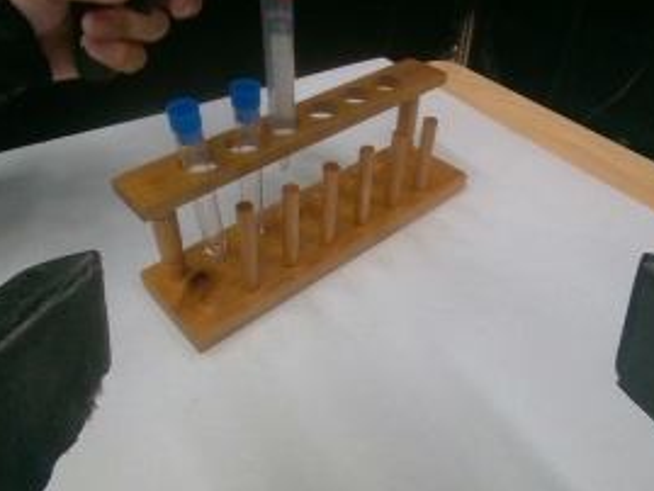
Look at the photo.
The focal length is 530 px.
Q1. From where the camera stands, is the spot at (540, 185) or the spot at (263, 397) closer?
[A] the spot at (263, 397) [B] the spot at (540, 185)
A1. [A] the spot at (263, 397)

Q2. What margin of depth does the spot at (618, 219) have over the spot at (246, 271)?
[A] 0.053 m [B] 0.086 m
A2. [B] 0.086 m

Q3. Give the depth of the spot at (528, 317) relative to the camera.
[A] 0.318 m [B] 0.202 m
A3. [A] 0.318 m

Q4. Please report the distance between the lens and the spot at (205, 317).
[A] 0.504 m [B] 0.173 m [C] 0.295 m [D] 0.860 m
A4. [C] 0.295 m

